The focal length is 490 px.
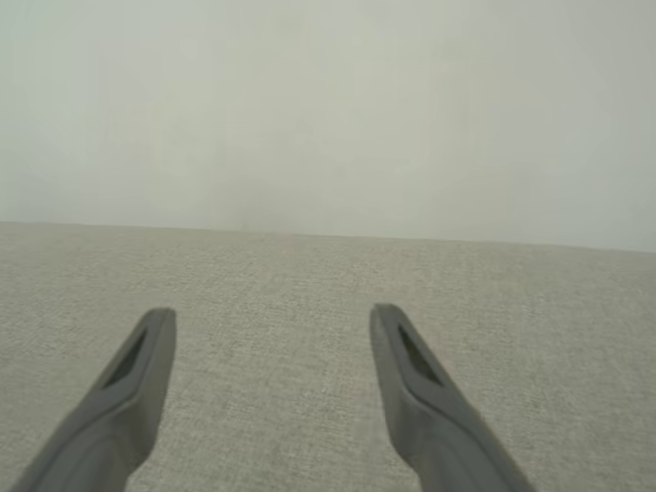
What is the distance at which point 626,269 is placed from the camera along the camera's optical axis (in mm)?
307

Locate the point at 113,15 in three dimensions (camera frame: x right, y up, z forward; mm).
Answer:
(-226, 244, 504)

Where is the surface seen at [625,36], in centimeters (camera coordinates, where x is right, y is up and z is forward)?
(24.4, 17.2, 42.2)

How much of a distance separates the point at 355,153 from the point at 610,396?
35.9 centimetres

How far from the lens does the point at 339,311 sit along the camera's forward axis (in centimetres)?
26.3

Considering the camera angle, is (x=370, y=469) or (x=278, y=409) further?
(x=278, y=409)

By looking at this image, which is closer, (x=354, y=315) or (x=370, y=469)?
(x=370, y=469)

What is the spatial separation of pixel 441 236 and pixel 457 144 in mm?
98

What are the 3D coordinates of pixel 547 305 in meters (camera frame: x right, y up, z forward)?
(0.116, -0.032, 0.266)

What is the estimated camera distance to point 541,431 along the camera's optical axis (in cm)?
18.7

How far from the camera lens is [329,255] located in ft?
1.081

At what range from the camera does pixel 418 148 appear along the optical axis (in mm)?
498

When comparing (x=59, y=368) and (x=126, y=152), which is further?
(x=126, y=152)

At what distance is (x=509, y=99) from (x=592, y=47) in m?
0.074

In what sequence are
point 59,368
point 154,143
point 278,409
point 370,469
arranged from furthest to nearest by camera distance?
point 154,143, point 59,368, point 278,409, point 370,469

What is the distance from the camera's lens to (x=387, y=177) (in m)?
0.518

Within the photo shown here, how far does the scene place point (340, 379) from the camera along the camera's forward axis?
213mm

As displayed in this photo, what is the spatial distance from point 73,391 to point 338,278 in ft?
0.515

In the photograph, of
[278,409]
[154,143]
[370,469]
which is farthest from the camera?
[154,143]

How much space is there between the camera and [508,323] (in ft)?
0.825

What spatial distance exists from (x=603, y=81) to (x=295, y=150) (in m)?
0.288

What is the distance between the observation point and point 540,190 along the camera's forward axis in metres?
0.491
